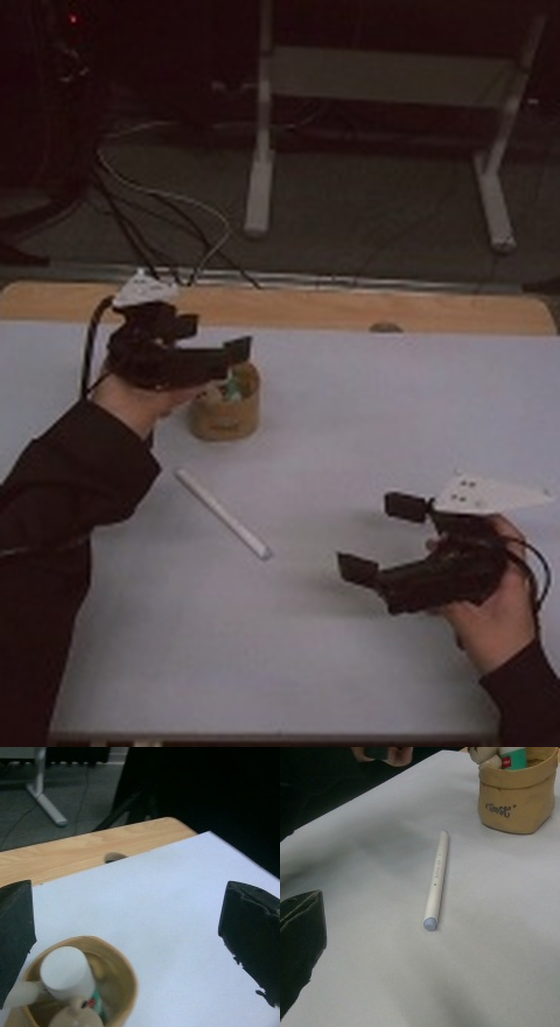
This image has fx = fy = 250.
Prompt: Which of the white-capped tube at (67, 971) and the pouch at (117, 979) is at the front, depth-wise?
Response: white-capped tube

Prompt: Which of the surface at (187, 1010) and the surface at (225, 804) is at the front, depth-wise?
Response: surface at (187, 1010)

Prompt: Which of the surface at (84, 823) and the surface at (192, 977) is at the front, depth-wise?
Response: surface at (192, 977)

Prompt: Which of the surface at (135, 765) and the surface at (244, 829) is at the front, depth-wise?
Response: surface at (244, 829)

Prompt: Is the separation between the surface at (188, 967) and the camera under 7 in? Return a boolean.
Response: false

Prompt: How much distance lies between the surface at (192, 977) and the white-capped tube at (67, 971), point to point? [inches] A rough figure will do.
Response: 7

